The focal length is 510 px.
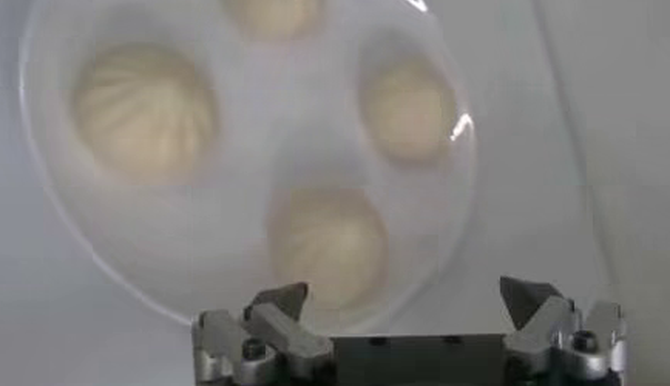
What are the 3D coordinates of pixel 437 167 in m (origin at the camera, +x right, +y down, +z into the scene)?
(0.087, -0.022, 0.424)

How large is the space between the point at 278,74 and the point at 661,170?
36.9cm

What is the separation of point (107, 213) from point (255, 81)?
133mm

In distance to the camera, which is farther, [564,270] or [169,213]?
[564,270]

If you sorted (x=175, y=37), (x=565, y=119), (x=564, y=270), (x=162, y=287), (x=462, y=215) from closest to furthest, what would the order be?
(x=162, y=287), (x=175, y=37), (x=462, y=215), (x=564, y=270), (x=565, y=119)

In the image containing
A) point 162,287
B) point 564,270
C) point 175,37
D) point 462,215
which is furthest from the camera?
point 564,270

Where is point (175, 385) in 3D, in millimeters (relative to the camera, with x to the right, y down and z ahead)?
(-90, 109, 303)

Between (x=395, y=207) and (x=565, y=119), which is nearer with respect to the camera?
(x=395, y=207)

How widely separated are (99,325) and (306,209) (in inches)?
5.55

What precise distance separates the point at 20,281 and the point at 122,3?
0.175 meters

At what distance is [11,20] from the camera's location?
1.013ft

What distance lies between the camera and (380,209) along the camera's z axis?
0.392 m

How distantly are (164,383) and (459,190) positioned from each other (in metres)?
0.263

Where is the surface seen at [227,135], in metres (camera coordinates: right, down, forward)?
(-0.071, -0.039, 0.350)

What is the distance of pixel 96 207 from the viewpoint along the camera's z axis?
0.991 ft

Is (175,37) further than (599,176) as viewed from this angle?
No

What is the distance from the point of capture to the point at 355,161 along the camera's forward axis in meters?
0.391

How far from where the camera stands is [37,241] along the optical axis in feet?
0.950

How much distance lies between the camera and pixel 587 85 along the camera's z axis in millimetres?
512

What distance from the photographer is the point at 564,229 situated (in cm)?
49.0

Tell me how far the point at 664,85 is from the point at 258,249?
39.7 cm

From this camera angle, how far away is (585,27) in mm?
505

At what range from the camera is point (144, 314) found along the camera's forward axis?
0.993 ft
